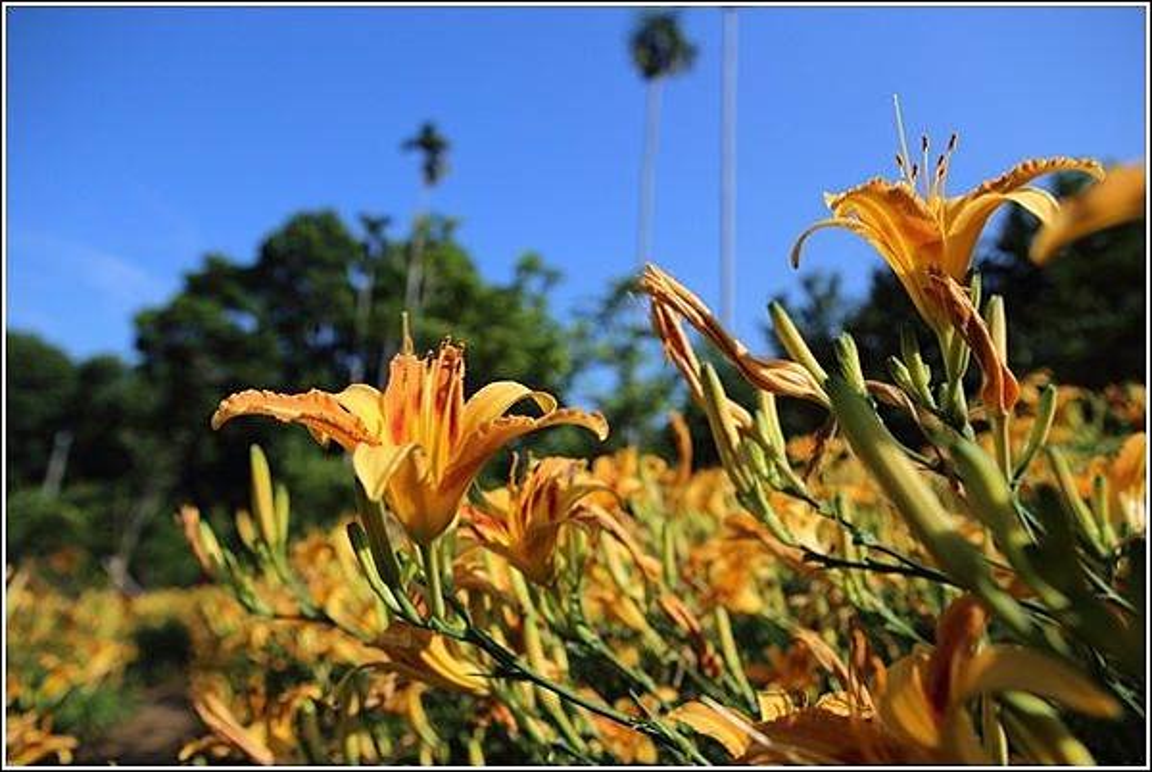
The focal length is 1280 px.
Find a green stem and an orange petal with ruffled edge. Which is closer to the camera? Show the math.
Green stem: at (432, 580), depth ≈ 40.3 cm
Orange petal with ruffled edge: at (300, 413), depth ≈ 36.0 cm
Comparison: 36.0 < 40.3
Answer: orange petal with ruffled edge
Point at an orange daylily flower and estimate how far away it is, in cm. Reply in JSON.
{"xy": [415, 433], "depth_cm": 38.1}
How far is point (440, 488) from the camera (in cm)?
37.9
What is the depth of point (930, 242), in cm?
37.5
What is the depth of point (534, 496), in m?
0.441
